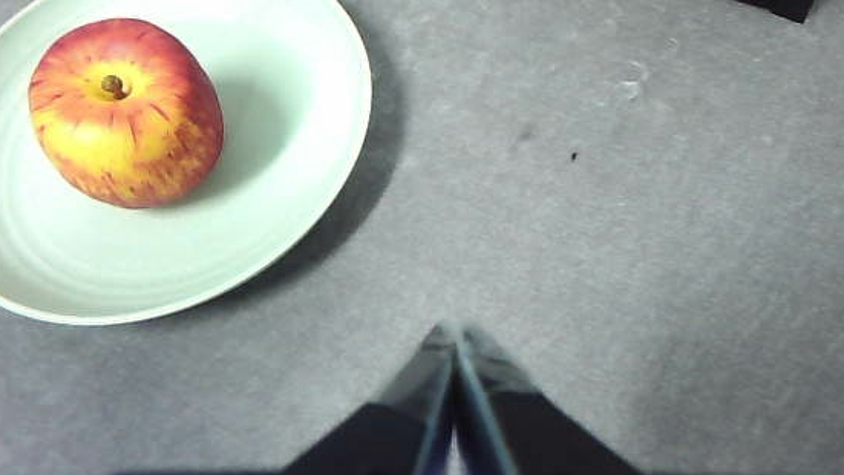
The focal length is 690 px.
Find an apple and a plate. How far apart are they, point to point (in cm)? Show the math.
Apple: at (126, 112), depth ≈ 25.6 cm
Plate: at (299, 117), depth ≈ 32.7 cm
Difference across the image ≈ 4.8 cm
Depth difference = 32.7 − 25.6 = 7.1 cm
Distance = √(difference across the image² + depth difference²) = √(4.8² + 7.1²) = 8.6 cm
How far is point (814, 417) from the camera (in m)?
0.257
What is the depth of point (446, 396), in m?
0.109
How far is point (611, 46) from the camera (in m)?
0.342
